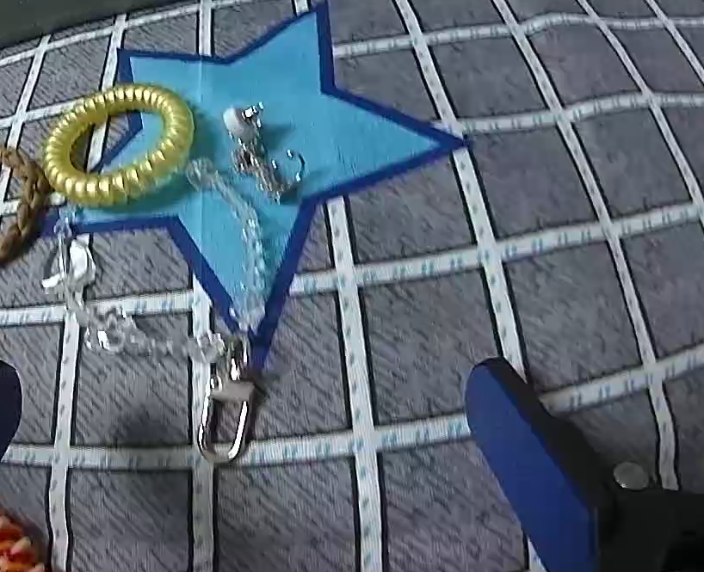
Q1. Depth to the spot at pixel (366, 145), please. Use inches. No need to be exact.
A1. 6 inches

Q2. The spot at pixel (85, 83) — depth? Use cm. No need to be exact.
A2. 18 centimeters

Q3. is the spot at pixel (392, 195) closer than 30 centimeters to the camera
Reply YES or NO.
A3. YES

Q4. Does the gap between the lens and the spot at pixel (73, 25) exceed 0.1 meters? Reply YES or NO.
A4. YES

